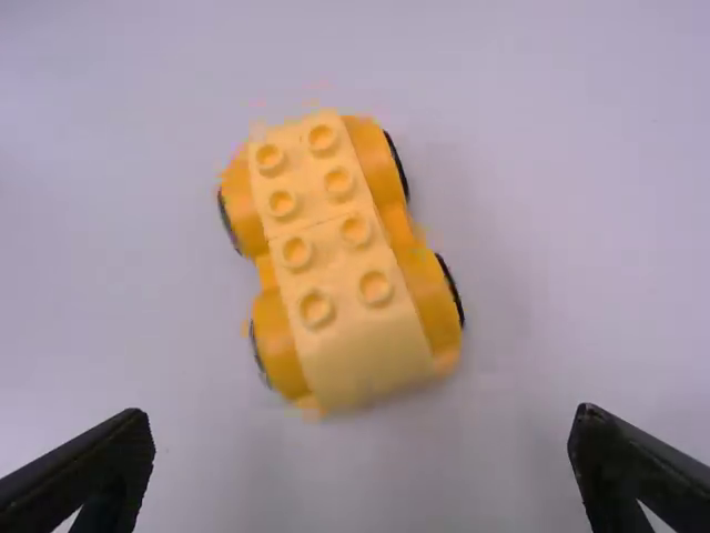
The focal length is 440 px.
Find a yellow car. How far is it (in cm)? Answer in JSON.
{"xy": [358, 311], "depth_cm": 10.9}
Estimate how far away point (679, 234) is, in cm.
14.5
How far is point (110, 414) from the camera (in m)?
0.150
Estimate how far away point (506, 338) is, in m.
0.141
